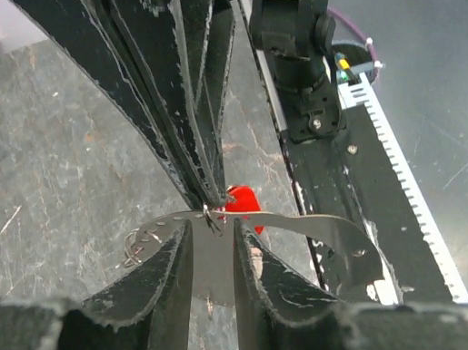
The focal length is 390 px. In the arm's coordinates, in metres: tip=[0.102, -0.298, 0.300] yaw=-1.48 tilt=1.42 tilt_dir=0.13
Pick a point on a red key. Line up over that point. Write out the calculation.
Red key: at (243, 204)
Spot straight below the gripper: (291, 338)
Gap right in the picture ≈ 0.009 m (measured in the arm's xy plane; from this camera angle, the point appears left of the landing spot)
Gap up in the picture ≈ 0.018 m
Picture right, in the arm's axes = (cos(yaw), sin(yaw)) = (cos(-1.48), sin(-1.48)) = (0.091, -0.996)
Picture up, in the arm's axes = (-sin(yaw), cos(yaw)) = (0.996, 0.091)
Move = gap right × picture right + gap up × picture up = 0.009 × (0.091, -0.996) + 0.018 × (0.996, 0.091) = (0.019, -0.007) m
Target = tip + move = (0.102, -0.298) + (0.019, -0.007) = (0.121, -0.305) m
Distance to move = √(0.019² + (-0.007)²) = 0.02025 m
Lined up before moving (within 0.02 m)? 0.02025 ≥ 0.02, so no
